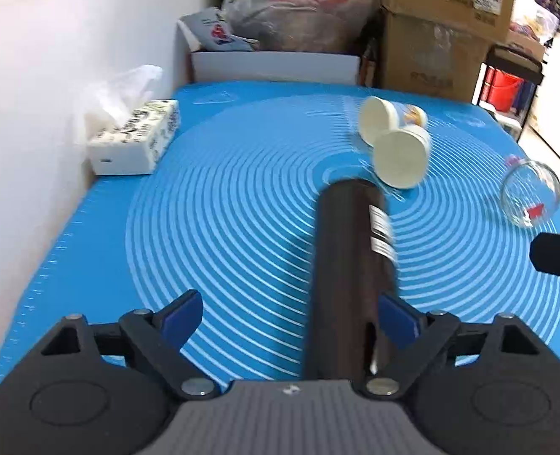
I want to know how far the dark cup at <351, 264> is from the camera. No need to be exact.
Its depth is about 8 inches.
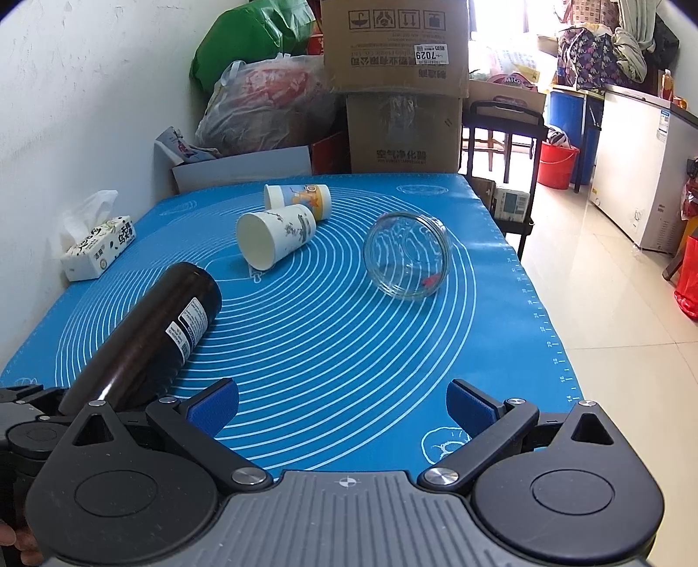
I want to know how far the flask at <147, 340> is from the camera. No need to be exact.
Its depth is about 8 inches.
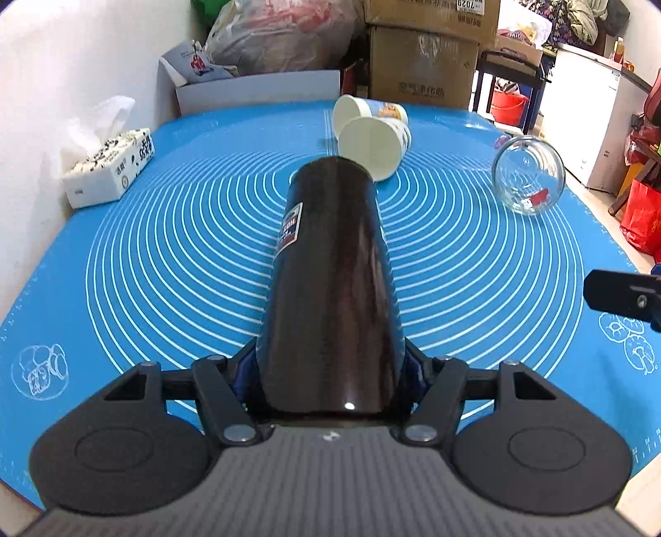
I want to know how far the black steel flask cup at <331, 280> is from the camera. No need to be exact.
Its depth is about 5 inches.
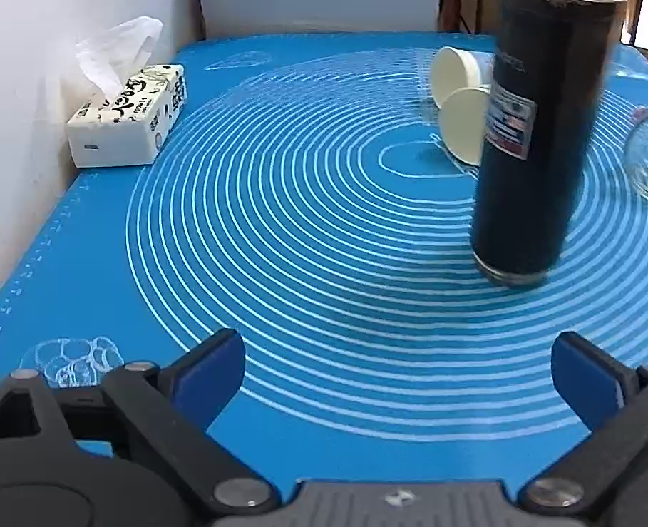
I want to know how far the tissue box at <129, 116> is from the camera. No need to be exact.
Its depth is about 18 inches.
